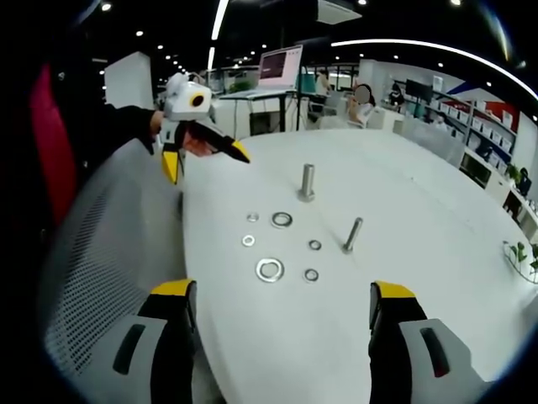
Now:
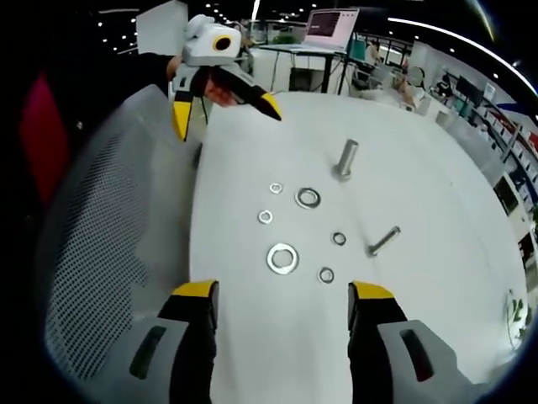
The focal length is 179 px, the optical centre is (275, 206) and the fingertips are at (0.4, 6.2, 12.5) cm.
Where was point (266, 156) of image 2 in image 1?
[241, 194]
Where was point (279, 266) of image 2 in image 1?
[268, 276]
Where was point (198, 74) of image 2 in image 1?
[179, 128]
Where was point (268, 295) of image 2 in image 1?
[263, 301]
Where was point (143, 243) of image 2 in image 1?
[142, 274]
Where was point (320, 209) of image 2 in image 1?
[293, 226]
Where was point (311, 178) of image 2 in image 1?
[281, 204]
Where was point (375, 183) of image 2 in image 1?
[337, 195]
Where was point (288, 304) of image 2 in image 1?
[281, 305]
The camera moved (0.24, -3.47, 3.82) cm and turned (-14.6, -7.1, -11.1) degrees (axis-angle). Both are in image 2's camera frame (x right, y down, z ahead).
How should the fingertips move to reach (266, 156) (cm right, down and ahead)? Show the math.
Match in image 1: (241, 194)
Lens distortion: too large to triangulate
Depth by eye ≈ 29.8 cm
Right of the camera = (x - centre x) · depth / focal length = (266 - 275) · 29.8 / 179 = -1.5 cm
Down from the camera = (y - centre y) · depth / focal length = (156 - 206) · 29.8 / 179 = -8.3 cm
From the fingertips = (right, down, depth) - fingertips = (-1.5, -8.3, 29.8) - (0.4, 6.2, 12.5) = (-1.9, -14.5, 17.3) cm
If I closed now, would that point be between the fingertips? no
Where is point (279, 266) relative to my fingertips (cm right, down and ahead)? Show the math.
Match in image 1: (268, 276)
Lens distortion: small
Corrected for the turn = (268, 276) rotated by (14.6, 7.1, 11.1) degrees = (282, 227)
Disparity in y = 227 - 266 = -39 px
Pixels from centre = 227 - 206 = 21 px
Depth = (focal length · move down - pixels from centre · move ahead) / disparity = (179 · (-3.47) - 21 · 3.82) / (-39) = (-621.13 - 80.22) / (-39) = -701.35 / (-39) = 18.0 cm
Right of the camera ≈ 0.4 cm
Down from the camera ≈ 6.4 cm
From the fingertips = (right, down, depth) - fingertips = (0.4, 6.4, 18.0) - (0.4, 6.2, 12.5) = (0.0, 0.2, 5.5) cm
If I closed now, would that point be between the fingertips? no
